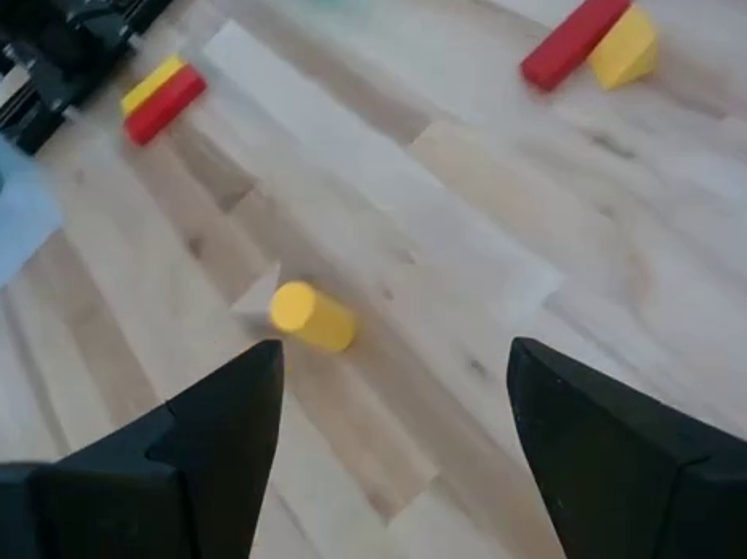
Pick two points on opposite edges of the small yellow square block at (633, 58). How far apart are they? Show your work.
Actual size ≈ 3.5 cm
Edge pixels: (608, 33), (648, 73)
Size in pixels = √((648 - 608)² + (73 - 33)²) = 57 px
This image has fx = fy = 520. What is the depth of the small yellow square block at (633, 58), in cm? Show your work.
Depth = focal length · actual size / size in pixels = 520 · 3.5 / 57 = 31.9 cm
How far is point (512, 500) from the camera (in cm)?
27.8
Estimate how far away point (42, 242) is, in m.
0.53
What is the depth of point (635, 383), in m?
0.27
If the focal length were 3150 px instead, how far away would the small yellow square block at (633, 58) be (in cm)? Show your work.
Depth = focal length · actual size / size in pixels = 3150 · 3.5 / 57 = 193.4 cm
